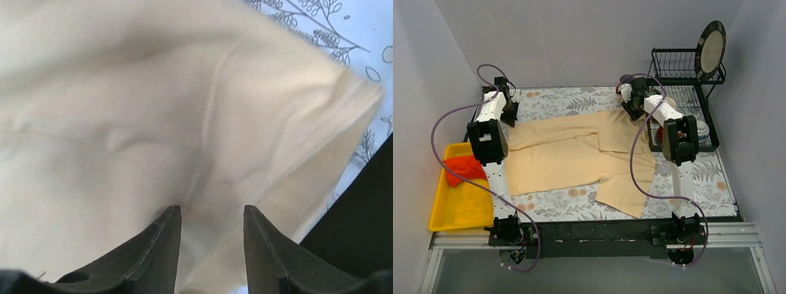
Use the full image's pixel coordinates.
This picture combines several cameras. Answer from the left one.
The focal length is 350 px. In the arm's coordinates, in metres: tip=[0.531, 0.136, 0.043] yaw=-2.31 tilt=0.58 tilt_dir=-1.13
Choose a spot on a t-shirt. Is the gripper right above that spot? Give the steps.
T-shirt: pixel (66, 86)
Spot straight below the gripper: (204, 199)
Offset right in the picture ~ -0.054 m
Offset up in the picture ~ 0.053 m
Picture right, in the arm's axes = (cos(yaw), sin(yaw)) = (cos(-2.31), sin(-2.31)) = (-0.674, -0.739)
Picture up, in the arm's axes = (-sin(yaw), cos(yaw)) = (0.739, -0.674)
Move = offset right * picture right + offset up * picture up = -0.054 * (-0.674, -0.739) + 0.053 * (0.739, -0.674) = (0.076, 0.004) m
Target = tip + move = (0.531, 0.136) + (0.076, 0.004) = (0.607, 0.140) m
Length of the move = sqrt(0.076**2 + 0.004**2) = 0.076 m
Lined up (within 0.02 m)? 0.076 >= 0.02, so no
